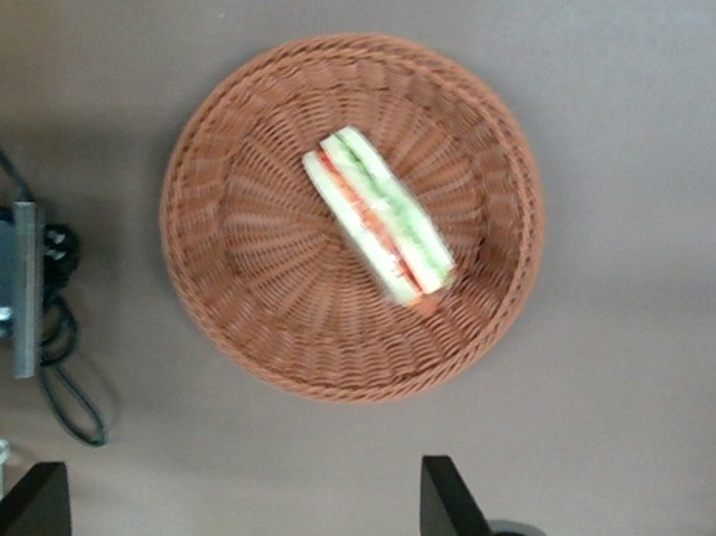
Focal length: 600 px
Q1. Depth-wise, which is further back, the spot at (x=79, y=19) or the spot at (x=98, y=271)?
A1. the spot at (x=98, y=271)

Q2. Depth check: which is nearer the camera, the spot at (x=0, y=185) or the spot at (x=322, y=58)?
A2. the spot at (x=322, y=58)

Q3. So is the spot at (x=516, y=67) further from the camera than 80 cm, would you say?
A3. nope

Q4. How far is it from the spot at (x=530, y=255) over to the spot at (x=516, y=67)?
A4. 14.5 cm

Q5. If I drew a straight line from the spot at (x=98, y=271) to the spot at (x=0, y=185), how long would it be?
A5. 11.2 cm

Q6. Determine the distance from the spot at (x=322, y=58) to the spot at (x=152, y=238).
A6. 22.4 cm

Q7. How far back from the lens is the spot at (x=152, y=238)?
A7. 52.7 cm

